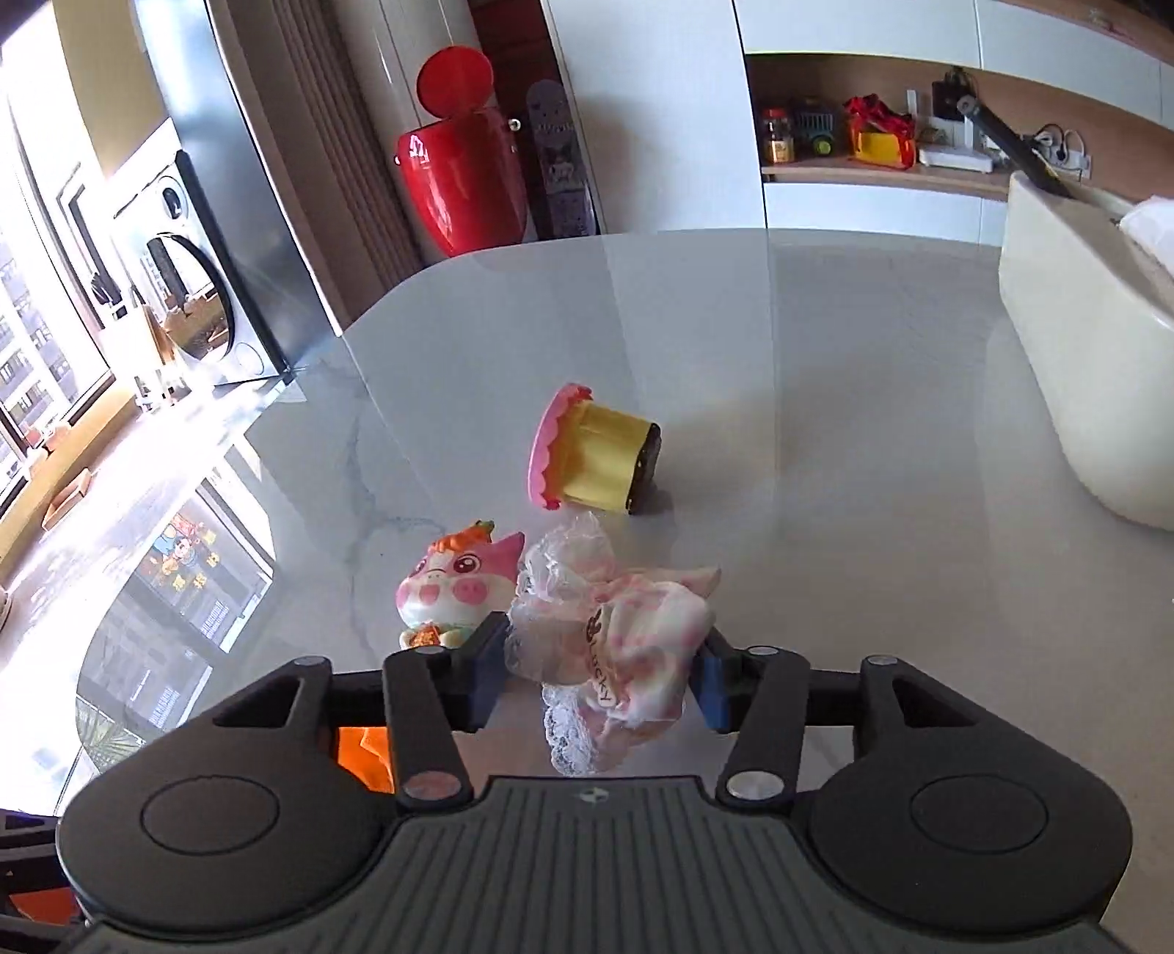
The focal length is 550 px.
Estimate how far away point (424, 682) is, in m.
0.082
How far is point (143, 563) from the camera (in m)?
0.273
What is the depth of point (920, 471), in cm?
19.8
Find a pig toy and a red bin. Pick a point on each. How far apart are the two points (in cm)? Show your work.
Pig toy: at (447, 587), depth ≈ 17.5 cm
Red bin: at (461, 183), depth ≈ 101.2 cm
Gap across the image ≈ 73.6 cm
Depth gap = 101.2 - 17.5 = 83.7 cm
Total distance = √(gap across the image² + depth gap²) = √(73.6² + 83.7²) = 111.5 cm
